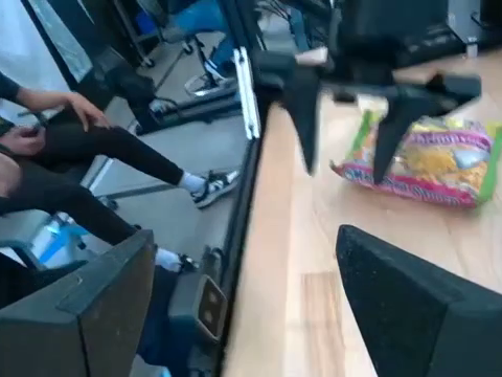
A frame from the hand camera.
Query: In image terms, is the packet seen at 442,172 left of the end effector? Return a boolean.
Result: False
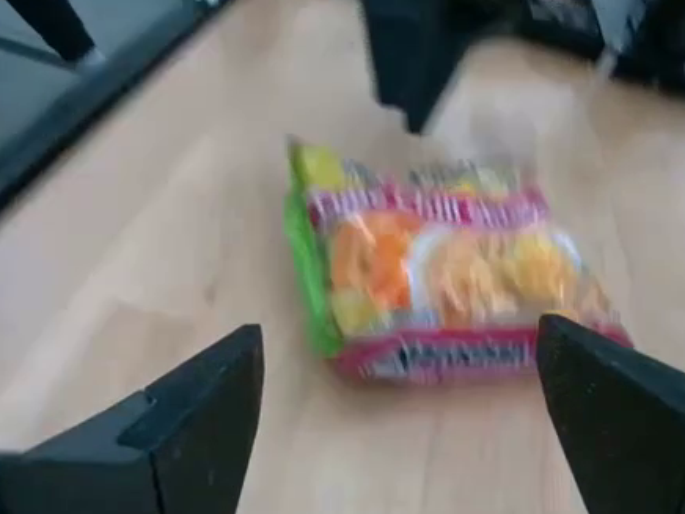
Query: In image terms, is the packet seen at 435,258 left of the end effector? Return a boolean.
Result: False
